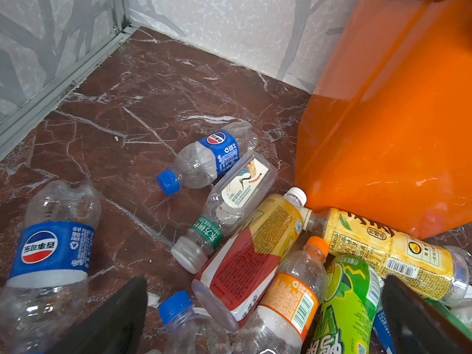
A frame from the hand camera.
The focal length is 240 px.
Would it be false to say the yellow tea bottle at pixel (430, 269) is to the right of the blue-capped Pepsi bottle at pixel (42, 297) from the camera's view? no
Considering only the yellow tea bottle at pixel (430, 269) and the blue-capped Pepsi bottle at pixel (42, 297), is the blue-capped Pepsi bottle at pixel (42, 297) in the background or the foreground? the foreground
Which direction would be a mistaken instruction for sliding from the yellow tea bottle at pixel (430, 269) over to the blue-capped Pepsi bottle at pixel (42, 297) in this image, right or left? right
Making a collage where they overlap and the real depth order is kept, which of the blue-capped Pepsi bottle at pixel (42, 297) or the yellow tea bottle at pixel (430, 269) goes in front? the blue-capped Pepsi bottle
